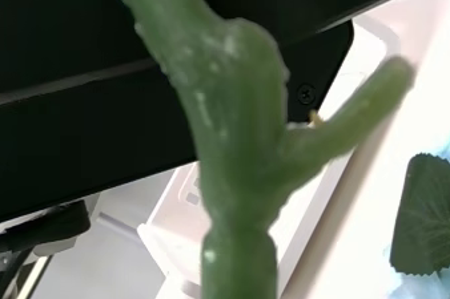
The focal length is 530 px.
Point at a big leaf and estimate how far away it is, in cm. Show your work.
Position in the image: (428, 230)
Endpoints: (408, 162), (447, 266)
Size in pixels = √((447 - 408)² + (266 - 162)²) = 111 px
Actual size ≈ 7.8 cm
Depth = focal length × actual size / size in pixels = 530 × 7.8 / 111 = 37.2 cm
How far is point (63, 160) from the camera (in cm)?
9.8
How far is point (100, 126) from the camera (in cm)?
9.9
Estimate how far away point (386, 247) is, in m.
0.481
